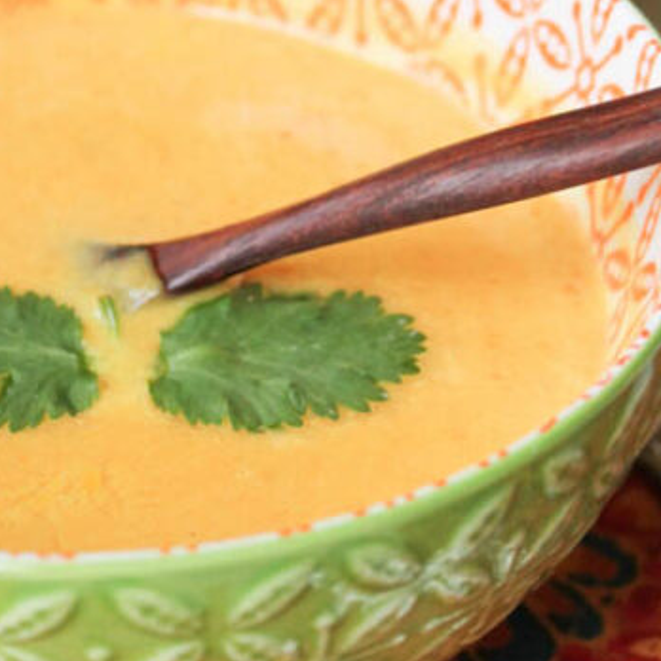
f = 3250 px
(1) Tell me the distance between the camera and the creamy carrot soup at (27, 219).
Solution: Approx. 429 mm.
(2) Between the creamy carrot soup at (27, 219) and the cilantro garnish at (282, 358), what's the distance?
Solution: Approx. 45 mm.
(3) Guess how far the cilantro garnish at (282, 358) is from the lens.
Solution: Approx. 403 mm.
(4) Depth reading at pixel (247, 19)?
Solution: Approx. 469 mm.
(5) How much distance separates the camera from pixel (116, 574)?
Solution: Approx. 345 mm.
(6) What is the depth value of pixel (8, 396)?
Solution: Approx. 397 mm.
(7) Distance, pixel (116, 574) to pixel (8, 396)?
Solution: Approx. 57 mm.
(8) Tell me the distance from the viewpoint to pixel (14, 143).
Solution: Approx. 443 mm.
